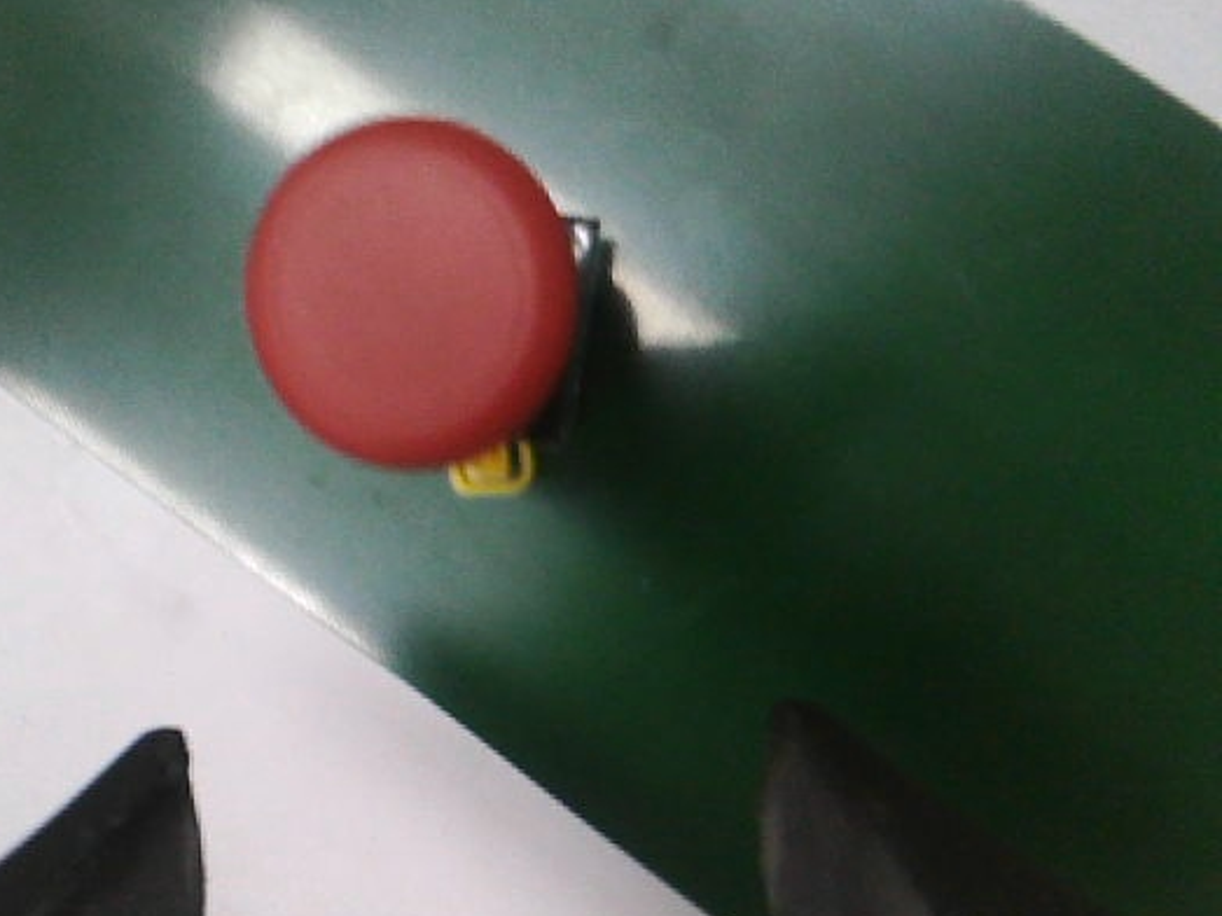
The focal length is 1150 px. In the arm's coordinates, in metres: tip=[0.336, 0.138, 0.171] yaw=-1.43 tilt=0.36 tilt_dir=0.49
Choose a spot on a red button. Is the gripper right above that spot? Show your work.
Red button: pixel (410, 267)
Going straight down, the gripper lands at: (554, 661)
Offset right in the picture ≈ -0.007 m
Offset up in the picture ≈ 0.053 m
Picture right, in the arm's axes = (cos(yaw), sin(yaw)) = (cos(-1.43), sin(-1.43)) = (0.140, -0.990)
Picture up, in the arm's axes = (-sin(yaw), cos(yaw)) = (0.990, 0.140)
Move = offset right × picture right + offset up × picture up = -0.007 × (0.140, -0.990) + 0.053 × (0.990, 0.140) = (0.051, 0.014) m
Goal = tip + move = (0.336, 0.138) + (0.051, 0.014) = (0.387, 0.152) m
Distance to move = √(0.051² + 0.014²) = 0.053 m
Lined up (within 0.02 m)? 0.053 ≥ 0.02, so no
